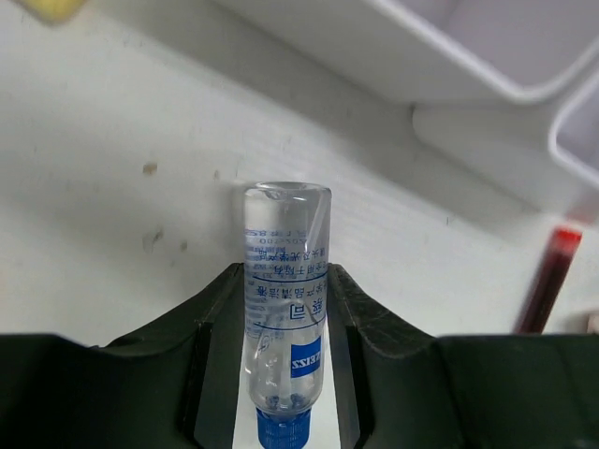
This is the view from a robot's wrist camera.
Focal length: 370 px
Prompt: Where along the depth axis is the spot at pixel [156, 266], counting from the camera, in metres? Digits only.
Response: 0.147

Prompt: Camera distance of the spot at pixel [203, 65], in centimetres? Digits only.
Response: 13.0

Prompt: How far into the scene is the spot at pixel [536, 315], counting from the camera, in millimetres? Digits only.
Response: 185

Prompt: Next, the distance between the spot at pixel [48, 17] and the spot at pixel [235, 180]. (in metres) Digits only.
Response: 0.078

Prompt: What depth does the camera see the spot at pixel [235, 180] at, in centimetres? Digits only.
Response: 14.3

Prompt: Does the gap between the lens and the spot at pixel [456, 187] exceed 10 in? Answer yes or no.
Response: No

